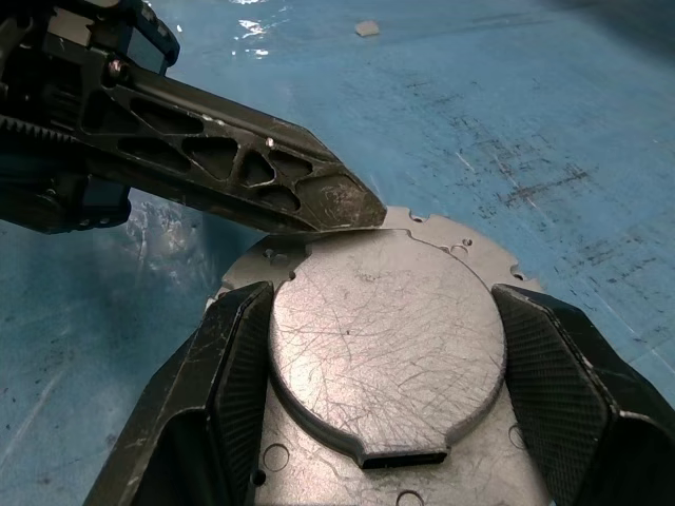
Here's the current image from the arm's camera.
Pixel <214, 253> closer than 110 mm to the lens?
no

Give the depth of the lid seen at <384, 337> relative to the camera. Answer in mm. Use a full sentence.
The lid seen at <384, 337> sits 90 mm from the camera.

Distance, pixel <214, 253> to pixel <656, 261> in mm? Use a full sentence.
The distance from pixel <214, 253> to pixel <656, 261> is 187 mm.

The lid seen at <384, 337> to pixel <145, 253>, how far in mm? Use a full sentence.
The distance from the lid seen at <384, 337> to pixel <145, 253> is 112 mm.

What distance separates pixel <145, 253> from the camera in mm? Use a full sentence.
The camera sees pixel <145, 253> at a depth of 162 mm.

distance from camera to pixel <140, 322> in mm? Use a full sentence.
The distance from the camera to pixel <140, 322> comes out to 143 mm.

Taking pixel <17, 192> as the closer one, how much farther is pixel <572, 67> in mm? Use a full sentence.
Behind pixel <17, 192>, at a greater camera distance, sits pixel <572, 67>, by 212 mm.

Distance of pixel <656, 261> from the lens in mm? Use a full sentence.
The z-distance from the camera to pixel <656, 261> is 178 mm.

